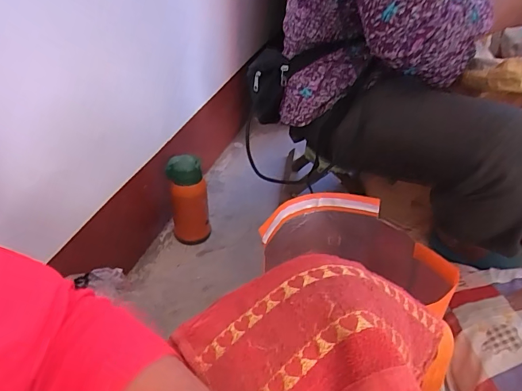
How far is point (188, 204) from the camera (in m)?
0.884
